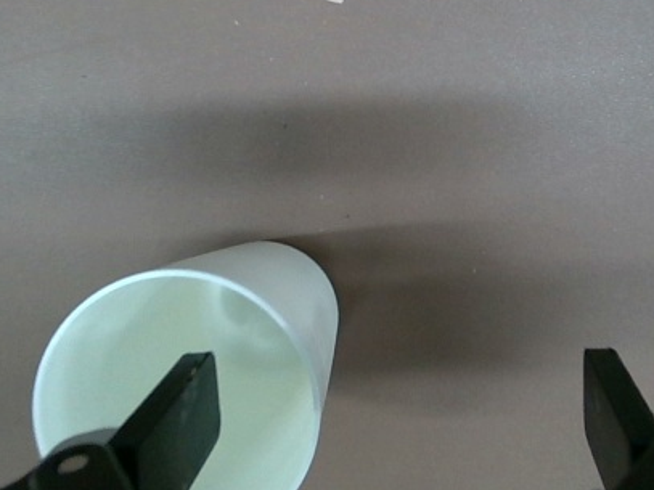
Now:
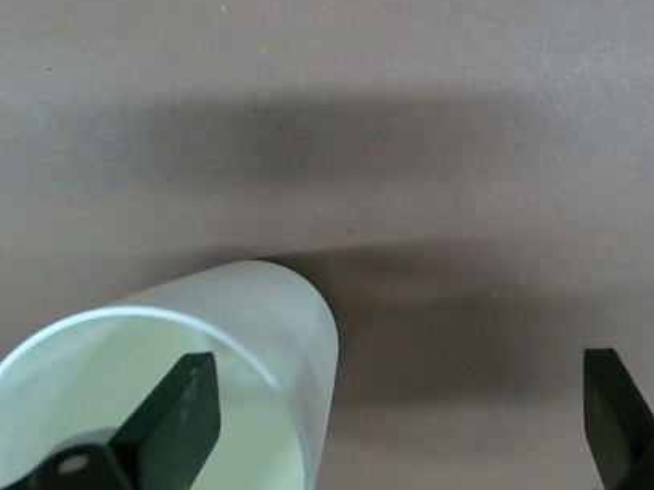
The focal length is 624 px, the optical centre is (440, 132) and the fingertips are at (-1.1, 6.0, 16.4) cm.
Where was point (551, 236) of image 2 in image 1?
[522, 219]
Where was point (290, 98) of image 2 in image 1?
[294, 101]
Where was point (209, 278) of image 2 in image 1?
[227, 256]
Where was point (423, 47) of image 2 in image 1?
[410, 56]
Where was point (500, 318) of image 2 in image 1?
[479, 290]
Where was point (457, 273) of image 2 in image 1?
[441, 251]
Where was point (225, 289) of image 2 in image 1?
[244, 261]
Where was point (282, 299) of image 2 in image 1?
[290, 271]
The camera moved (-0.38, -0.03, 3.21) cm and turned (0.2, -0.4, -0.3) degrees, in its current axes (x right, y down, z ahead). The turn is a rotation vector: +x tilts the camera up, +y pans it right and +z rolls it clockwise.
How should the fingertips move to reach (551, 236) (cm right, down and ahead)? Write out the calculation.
In image 1: (522, 219)
Lens distortion: small
Without the rotation = (522, 219) rotated by (-0.2, 0.4, 0.3) degrees = (526, 222)
Shift in x = 526 - 551 = -25 px
Pixels from centre = 526 - 440 = 86 px
Depth = (focal length * move right - pixels from centre * move ahead) / shift = (624 * (-0.38) - 86 * 3.21) / (-25) = (-237.12 - 276.06) / (-25) = -513.18 / (-25) = 20.5 cm
Right of the camera = (x - centre x) * depth / focal length = (551 - 440) * 20.5 / 624 = 3.6 cm
Down from the camera = (y - centre y) * depth / focal length = (236 - 132) * 20.5 / 624 = 3.4 cm
From the fingertips = (right, down, depth) - fingertips = (3.6, 3.4, 20.5) - (-1.1, 6.0, 16.4) = (4.7, -2.6, 4.1) cm
Between the fingers? no
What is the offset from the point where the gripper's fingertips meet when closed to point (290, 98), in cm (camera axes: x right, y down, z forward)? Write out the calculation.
In image 1: (294, 101)
Lens distortion: small
Without the rotation = (294, 101) rotated by (-0.2, 0.4, 0.3) degrees = (299, 102)
Shift in x = 299 - 290 = 9 px, too small to triangulate
Depth by eye ~ 20.7 cm
Right of the camera = (x - centre x) * depth / focal length = (290 - 440) * 20.7 / 624 = -5.0 cm
Down from the camera = (y - centre y) * depth / focal length = (98 - 132) * 20.7 / 624 = -1.1 cm
From the fingertips = (right, down, depth) - fingertips = (-5.0, -1.1, 20.7) - (-1.1, 6.0, 16.4) = (-3.9, -7.1, 4.3) cm
Between the fingers? no
